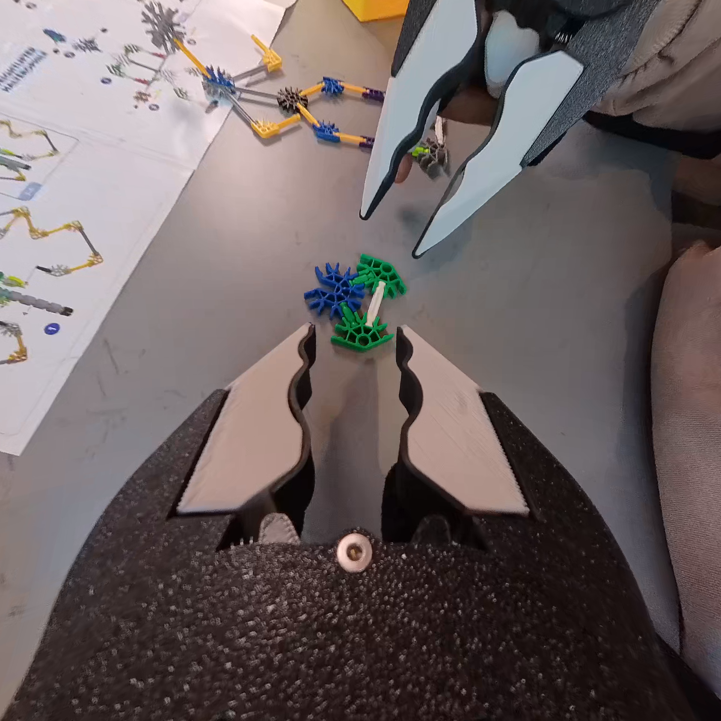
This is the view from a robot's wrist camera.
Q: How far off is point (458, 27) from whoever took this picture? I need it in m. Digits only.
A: 0.137
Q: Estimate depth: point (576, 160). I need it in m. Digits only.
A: 0.269
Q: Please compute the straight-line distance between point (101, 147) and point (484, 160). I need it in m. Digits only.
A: 0.236
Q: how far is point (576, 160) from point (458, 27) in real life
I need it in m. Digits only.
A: 0.201
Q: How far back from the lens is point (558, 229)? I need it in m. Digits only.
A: 0.240
